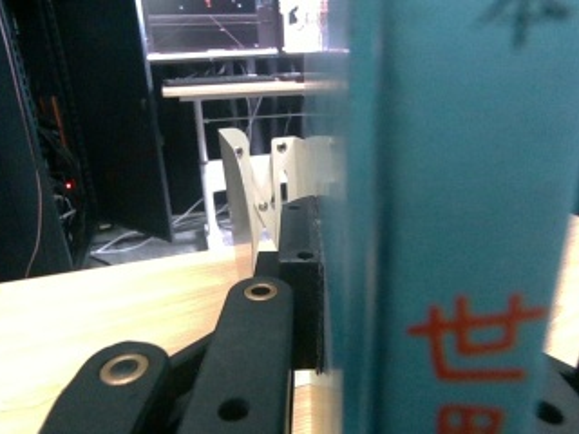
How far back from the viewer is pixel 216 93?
4.619 feet

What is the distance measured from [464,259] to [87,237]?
1.991 meters

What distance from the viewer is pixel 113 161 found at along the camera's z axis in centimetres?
175.6

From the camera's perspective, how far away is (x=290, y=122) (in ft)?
6.522

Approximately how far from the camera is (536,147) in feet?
0.128

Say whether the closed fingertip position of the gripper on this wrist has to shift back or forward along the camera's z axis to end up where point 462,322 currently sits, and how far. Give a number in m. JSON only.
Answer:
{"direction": "back", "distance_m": 0.068}

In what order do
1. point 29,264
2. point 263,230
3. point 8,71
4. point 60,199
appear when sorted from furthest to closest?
point 60,199, point 29,264, point 8,71, point 263,230

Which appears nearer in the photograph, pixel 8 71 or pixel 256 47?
pixel 8 71

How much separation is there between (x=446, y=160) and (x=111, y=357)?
0.201 feet

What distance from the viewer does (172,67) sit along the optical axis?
1.630 meters

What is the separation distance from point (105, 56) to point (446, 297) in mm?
1794

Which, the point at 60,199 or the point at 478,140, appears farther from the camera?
the point at 60,199

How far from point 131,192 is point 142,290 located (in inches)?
56.80

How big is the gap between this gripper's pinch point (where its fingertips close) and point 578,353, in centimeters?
31.5

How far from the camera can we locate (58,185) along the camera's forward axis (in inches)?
64.81

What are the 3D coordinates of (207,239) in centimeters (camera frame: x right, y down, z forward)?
(-39.6, 10.9, 191.1)

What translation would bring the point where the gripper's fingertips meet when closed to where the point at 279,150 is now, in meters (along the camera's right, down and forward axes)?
(-0.021, -0.070, 0.260)

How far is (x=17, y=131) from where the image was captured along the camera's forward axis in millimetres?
1189

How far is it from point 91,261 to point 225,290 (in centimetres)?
157.1

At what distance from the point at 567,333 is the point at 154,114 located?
4.916 feet

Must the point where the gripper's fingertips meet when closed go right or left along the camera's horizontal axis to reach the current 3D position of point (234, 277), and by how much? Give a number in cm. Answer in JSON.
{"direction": "left", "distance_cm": 7.4}

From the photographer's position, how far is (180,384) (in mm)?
71

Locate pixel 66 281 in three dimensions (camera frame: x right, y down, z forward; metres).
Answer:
(-0.253, 0.073, 0.450)

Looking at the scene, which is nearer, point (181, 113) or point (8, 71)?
point (8, 71)

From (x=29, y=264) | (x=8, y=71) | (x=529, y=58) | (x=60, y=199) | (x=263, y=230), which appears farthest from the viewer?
(x=60, y=199)

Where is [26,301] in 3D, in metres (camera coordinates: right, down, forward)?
(-0.275, 0.088, 0.415)

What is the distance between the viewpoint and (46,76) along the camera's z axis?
171.0cm
